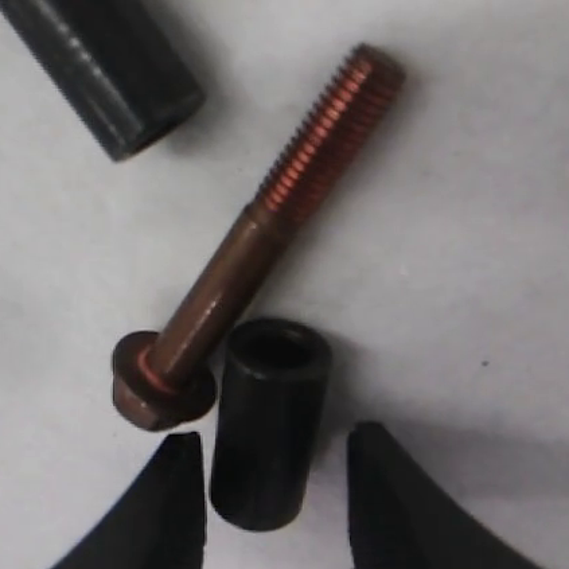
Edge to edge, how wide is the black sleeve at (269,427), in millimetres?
16 mm.
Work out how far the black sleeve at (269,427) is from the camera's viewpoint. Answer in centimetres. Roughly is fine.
10 cm.
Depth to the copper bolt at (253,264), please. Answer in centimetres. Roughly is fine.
10 cm.
